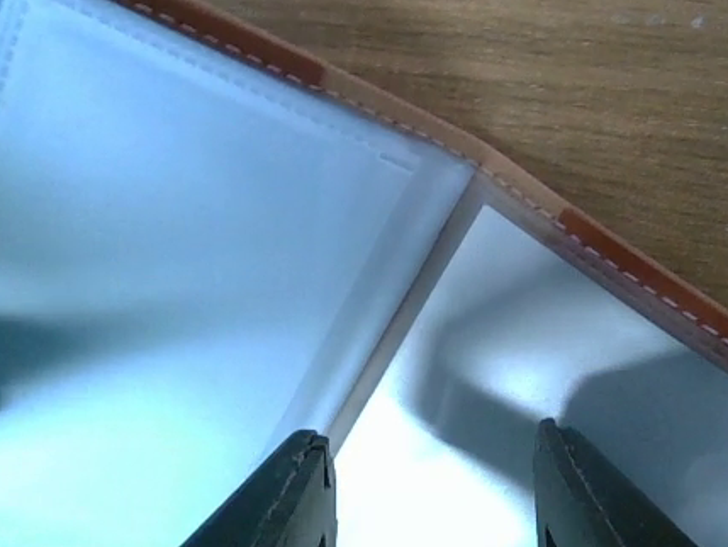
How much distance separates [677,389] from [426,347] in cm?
3.9

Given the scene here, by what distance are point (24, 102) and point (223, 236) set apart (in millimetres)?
32

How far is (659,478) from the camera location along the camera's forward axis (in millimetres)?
99

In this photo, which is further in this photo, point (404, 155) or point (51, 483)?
point (51, 483)

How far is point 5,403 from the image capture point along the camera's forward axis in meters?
0.111

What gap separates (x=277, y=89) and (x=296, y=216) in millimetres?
19

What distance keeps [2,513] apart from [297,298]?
6.4 cm

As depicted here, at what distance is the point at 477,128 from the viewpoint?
101 millimetres

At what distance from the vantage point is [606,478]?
0.074 metres

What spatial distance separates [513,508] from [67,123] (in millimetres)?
91

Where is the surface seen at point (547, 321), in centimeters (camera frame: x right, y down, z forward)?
(2.8, 0.7, 10.1)

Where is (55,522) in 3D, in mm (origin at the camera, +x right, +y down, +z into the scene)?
(-53, 43, 122)

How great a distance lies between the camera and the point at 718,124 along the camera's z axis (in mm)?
86

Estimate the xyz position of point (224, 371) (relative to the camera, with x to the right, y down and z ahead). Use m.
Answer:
(-0.022, 0.015, 0.110)

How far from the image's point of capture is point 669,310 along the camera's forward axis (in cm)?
9.3

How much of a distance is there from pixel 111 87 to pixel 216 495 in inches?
2.74

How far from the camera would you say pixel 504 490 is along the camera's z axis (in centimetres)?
11.0

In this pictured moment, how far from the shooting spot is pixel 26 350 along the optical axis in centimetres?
10.7

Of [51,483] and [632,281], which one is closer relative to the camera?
[632,281]

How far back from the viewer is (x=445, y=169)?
0.098 metres
